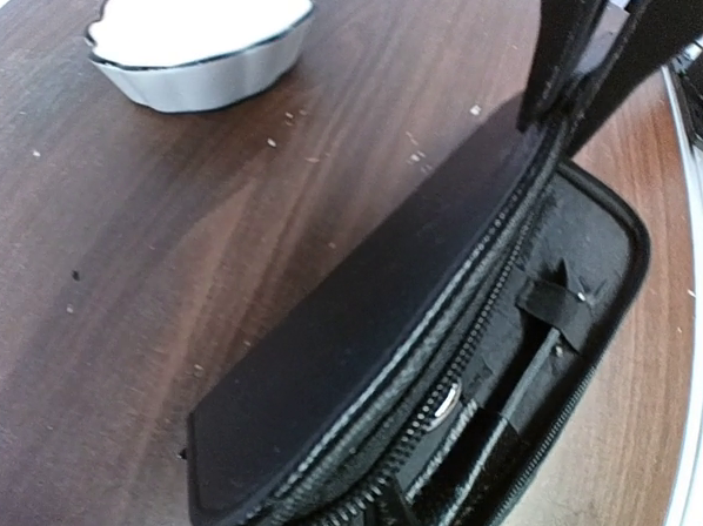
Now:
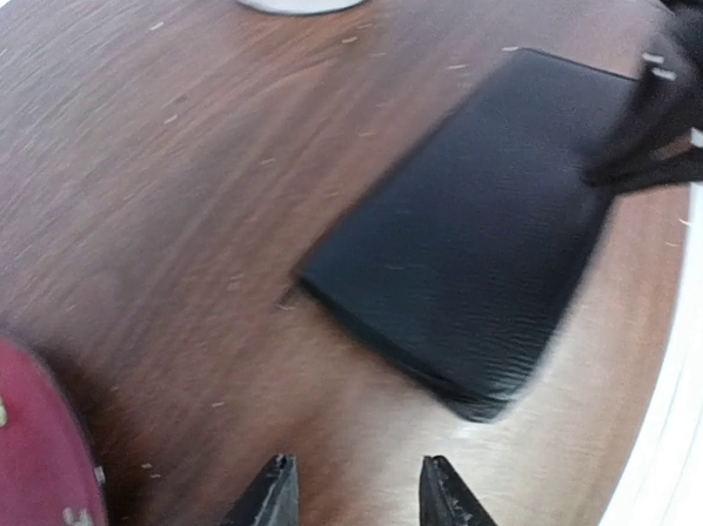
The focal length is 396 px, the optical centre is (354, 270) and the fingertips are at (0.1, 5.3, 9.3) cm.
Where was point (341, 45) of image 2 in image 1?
[262, 154]
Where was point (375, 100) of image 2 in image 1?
[318, 242]
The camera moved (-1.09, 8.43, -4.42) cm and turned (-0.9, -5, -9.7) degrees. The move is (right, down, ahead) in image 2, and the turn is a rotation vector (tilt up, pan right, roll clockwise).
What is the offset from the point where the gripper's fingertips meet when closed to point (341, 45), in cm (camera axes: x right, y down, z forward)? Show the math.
Same point in image 1: (262, 154)
Lens distortion: too large to triangulate
Estimated depth ≈ 23.9 cm
Right of the camera ≈ -0.9 cm
Down from the camera ≈ -15.2 cm
From the fingertips = (right, down, depth) - fingertips = (-0.9, -15.2, 23.9) - (0.1, 5.3, 9.3) = (-1.0, -20.5, 14.6) cm
Is that point where the fingertips would close? no
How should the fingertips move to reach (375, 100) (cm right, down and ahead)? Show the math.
Same point in image 1: (318, 242)
Lens distortion: too large to triangulate
Estimated depth ≈ 22.1 cm
Right of the camera ≈ 1.3 cm
Down from the camera ≈ -10.1 cm
From the fingertips = (right, down, depth) - fingertips = (1.3, -10.1, 22.1) - (0.1, 5.3, 9.3) = (1.2, -15.4, 12.8) cm
Is that point where the fingertips would close? no
